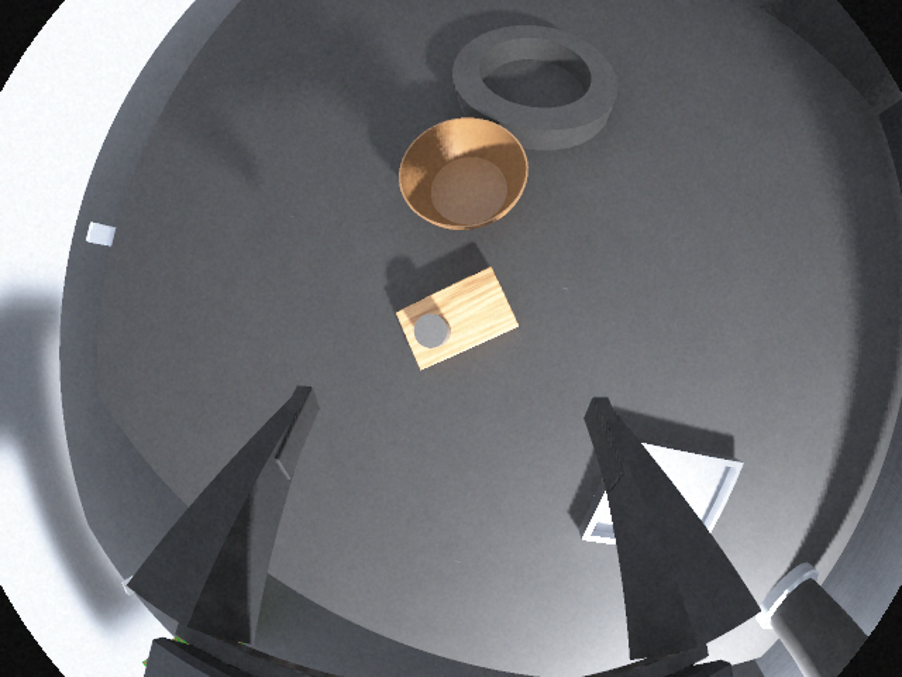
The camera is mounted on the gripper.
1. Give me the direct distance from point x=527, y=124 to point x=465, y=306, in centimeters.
11.8 cm
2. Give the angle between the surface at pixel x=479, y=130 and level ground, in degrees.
74 deg
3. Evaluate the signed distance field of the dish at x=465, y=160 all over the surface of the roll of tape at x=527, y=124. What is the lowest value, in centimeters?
0.8 cm
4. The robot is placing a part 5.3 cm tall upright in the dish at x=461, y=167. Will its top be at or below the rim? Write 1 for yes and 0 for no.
0
